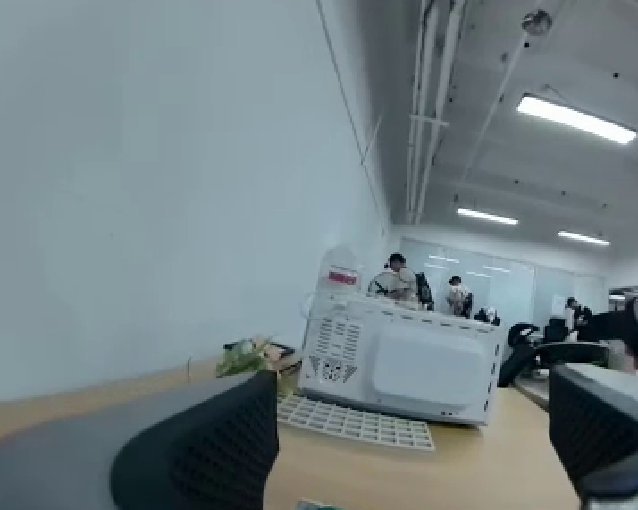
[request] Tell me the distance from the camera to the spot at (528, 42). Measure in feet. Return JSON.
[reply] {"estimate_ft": 5.2}
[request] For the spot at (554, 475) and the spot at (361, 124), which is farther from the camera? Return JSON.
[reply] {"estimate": "spot at (361, 124)"}
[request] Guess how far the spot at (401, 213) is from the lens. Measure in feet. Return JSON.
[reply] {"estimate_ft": 15.8}
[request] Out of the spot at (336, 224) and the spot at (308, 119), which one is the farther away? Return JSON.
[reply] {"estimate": "spot at (336, 224)"}
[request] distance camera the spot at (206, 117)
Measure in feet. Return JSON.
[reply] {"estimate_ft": 2.4}
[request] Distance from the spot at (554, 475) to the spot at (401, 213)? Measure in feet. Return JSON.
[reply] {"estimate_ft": 15.8}
